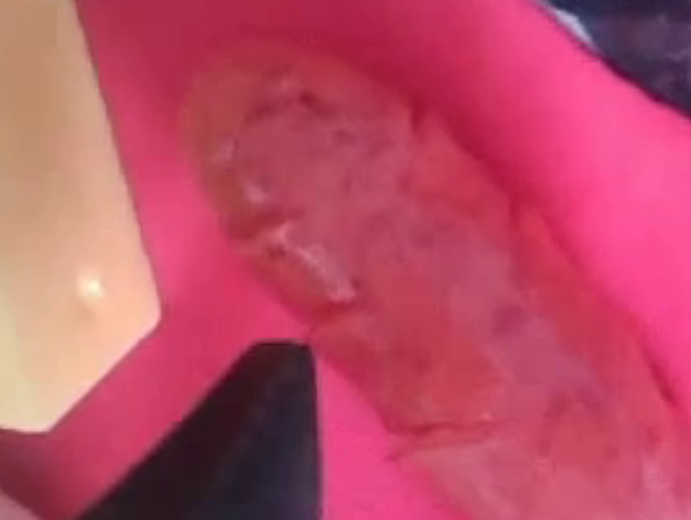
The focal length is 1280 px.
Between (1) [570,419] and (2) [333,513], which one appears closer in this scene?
(1) [570,419]

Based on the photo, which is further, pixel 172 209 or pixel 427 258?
pixel 172 209

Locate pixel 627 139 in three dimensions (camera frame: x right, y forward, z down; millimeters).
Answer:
(33, 148, -14)

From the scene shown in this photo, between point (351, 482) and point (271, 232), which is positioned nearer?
point (271, 232)

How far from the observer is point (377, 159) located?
0.139 m

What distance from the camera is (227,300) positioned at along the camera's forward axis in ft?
0.552

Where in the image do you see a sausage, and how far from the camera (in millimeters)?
(437,287), 136 millimeters

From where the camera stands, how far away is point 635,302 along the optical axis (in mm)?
153

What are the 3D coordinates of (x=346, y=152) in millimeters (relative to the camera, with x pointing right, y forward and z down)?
(0, 139, -12)

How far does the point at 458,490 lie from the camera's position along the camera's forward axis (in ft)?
0.458

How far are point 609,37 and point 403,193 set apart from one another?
0.031 metres

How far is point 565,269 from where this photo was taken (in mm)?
142

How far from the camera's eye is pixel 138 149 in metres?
0.166

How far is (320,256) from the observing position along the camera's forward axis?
13.9 cm

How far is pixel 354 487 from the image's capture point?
0.558 feet

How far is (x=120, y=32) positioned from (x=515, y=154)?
5.2 cm

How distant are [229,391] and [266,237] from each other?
38 mm
